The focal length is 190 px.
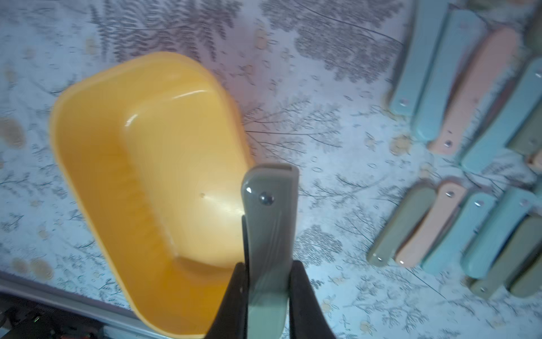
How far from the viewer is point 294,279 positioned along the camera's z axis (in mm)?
80

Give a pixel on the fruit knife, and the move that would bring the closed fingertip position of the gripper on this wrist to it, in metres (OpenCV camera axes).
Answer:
(270, 223), offset (0.000, -0.030, -0.020)

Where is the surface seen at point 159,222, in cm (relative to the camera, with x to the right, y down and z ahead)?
(-13.5, 6.2, 23.7)

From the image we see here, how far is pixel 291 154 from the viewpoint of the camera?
20.2 centimetres

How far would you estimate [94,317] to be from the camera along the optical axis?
0.298 meters

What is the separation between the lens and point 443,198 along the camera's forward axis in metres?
0.188

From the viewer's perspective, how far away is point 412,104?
0.171 metres

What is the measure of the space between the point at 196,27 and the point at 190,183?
0.497 feet

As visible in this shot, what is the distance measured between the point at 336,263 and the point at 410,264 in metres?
0.081

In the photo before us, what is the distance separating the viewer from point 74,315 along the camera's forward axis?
305 mm

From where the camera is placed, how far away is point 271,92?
189mm

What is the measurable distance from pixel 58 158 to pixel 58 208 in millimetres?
166

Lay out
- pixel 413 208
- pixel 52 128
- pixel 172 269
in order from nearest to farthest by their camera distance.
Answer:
1. pixel 52 128
2. pixel 413 208
3. pixel 172 269

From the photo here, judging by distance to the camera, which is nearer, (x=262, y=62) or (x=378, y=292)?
(x=262, y=62)

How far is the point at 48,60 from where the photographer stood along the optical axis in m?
0.211

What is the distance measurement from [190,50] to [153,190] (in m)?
0.154

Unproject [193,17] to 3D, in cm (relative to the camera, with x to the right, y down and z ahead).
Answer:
(-7.1, -13.6, 18.2)

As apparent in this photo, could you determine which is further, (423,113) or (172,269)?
(172,269)
